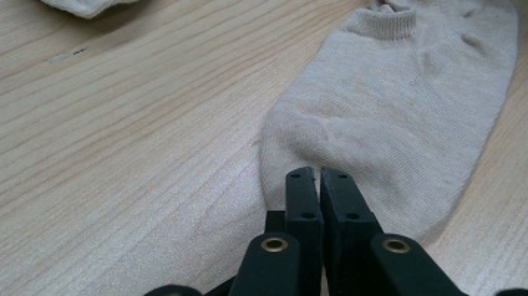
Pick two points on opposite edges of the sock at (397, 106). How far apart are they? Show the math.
Physical size: about 8.8 cm
Edge pixels: (292, 84), (493, 126)
Size in pixels = sqrt((493 - 292)^2 + (126 - 84)^2) = 205 px
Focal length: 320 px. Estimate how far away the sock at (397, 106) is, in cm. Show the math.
Depth = focal length * physical size / size in pixels = 320 * 8.8 / 205 = 13.7 cm
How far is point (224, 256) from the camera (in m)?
0.104
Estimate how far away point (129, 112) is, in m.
0.130
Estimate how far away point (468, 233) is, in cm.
11.2
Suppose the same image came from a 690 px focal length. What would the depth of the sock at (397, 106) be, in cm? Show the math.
Depth = focal length * physical size / size in pixels = 690 * 8.8 / 205 = 29.6 cm
